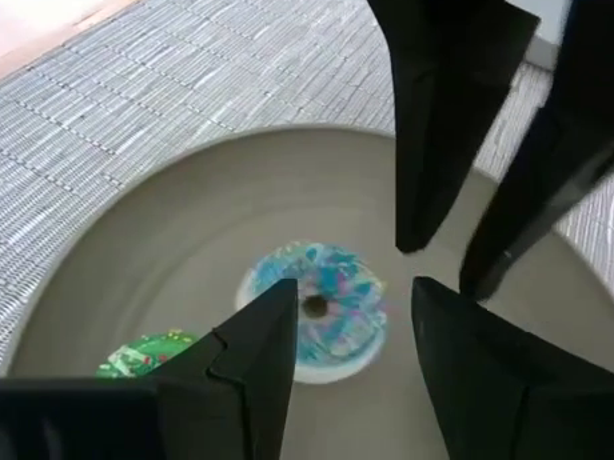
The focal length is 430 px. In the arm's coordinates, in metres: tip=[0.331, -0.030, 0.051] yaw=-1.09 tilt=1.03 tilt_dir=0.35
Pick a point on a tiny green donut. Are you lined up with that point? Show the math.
Tiny green donut: pixel (134, 360)
Going straight down, the gripper lands at: (326, 354)
Error right in the image ≈ -0.057 m
Error up in the image ≈ -0.008 m
Image right, in the arm's axes = (cos(yaw), sin(yaw)) = (cos(-1.09), sin(-1.09)) = (0.462, -0.887)
Image up, in the arm's axes = (-sin(yaw), cos(yaw)) = (0.887, 0.462)
Move = error right × image right + error up × image up = -0.057 × (0.462, -0.887) + (-0.008) × (0.887, 0.462) = (-0.033, 0.047) m
Target = tip + move = (0.331, -0.030) + (-0.033, 0.047) = (0.298, 0.017) m
Length of the move = √((-0.033)² + 0.047²) = 0.057 m
Lined up (within 0.02 m)? 0.057 ≥ 0.02, so no
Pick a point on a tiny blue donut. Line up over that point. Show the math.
Tiny blue donut: pixel (341, 306)
Going straight down, the gripper lands at: (326, 354)
Error right in the image ≈ 0.004 m
Error up in the image ≈ 0.017 m
Image right, in the arm's axes = (cos(yaw), sin(yaw)) = (cos(-1.09), sin(-1.09)) = (0.462, -0.887)
Image up, in the arm's axes = (-sin(yaw), cos(yaw)) = (0.887, 0.462)
Move = error right × image right + error up × image up = 0.004 × (0.462, -0.887) + 0.017 × (0.887, 0.462) = (0.017, 0.004) m
Target = tip + move = (0.331, -0.030) + (0.017, 0.004) = (0.348, -0.026) m
Length of the move = √(0.017² + 0.004²) = 0.017 m
Lined up before moving (within 0.02 m)? 0.017 < 0.02, so yes
